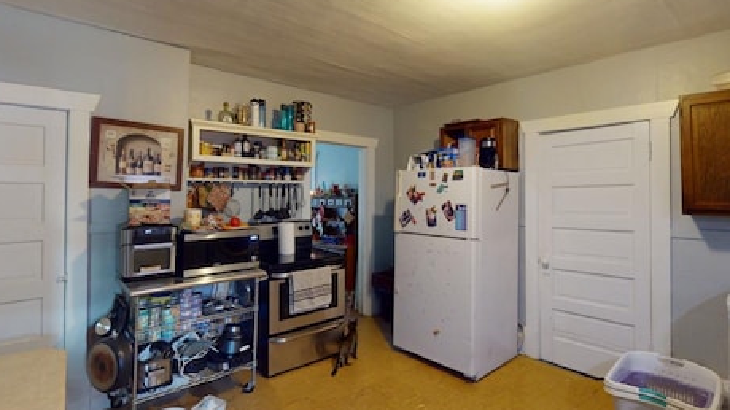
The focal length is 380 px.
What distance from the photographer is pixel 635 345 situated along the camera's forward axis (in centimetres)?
281

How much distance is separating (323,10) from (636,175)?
8.09 feet

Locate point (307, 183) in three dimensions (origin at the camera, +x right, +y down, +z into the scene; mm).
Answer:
(-559, -219, 3687)

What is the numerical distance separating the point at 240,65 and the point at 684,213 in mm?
3310

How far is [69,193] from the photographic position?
7.53ft

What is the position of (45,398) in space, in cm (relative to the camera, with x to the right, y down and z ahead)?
(-95, 57, 115)

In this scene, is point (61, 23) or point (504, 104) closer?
point (61, 23)

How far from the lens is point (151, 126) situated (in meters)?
2.57

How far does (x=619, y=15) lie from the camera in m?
2.16

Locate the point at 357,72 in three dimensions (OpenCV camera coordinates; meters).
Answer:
(-0.07, -1.14, 3.19)

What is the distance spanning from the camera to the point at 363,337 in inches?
150

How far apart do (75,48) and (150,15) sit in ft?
1.82

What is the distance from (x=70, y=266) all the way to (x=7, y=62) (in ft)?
4.01

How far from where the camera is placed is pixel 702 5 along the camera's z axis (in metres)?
2.05

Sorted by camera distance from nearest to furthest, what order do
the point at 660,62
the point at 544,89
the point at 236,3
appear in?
the point at 236,3 → the point at 660,62 → the point at 544,89

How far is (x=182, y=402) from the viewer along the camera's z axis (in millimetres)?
2587

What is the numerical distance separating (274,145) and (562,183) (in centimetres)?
249

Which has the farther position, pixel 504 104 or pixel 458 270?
pixel 504 104

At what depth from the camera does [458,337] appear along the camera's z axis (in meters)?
2.96

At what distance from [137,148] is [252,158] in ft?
2.98

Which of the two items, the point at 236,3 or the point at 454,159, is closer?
the point at 236,3

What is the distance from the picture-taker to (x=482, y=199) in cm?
287

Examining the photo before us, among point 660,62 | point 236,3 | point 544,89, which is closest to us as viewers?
point 236,3
